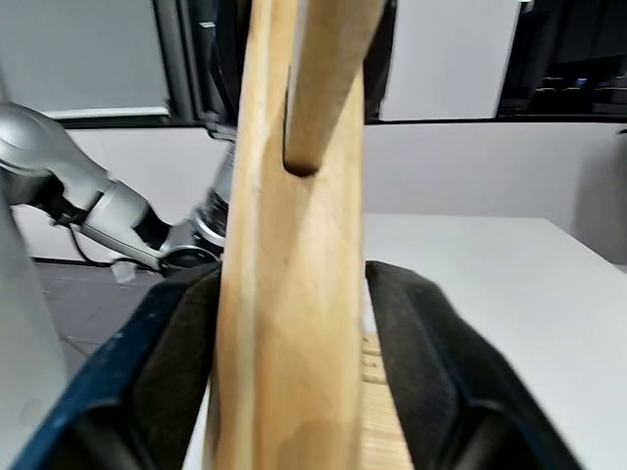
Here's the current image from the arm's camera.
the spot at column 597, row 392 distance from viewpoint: 340 millimetres
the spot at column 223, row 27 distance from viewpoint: 116 millimetres
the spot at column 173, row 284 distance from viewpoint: 76 millimetres
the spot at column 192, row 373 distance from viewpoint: 71 millimetres
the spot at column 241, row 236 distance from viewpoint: 84 millimetres
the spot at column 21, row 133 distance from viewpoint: 237 millimetres
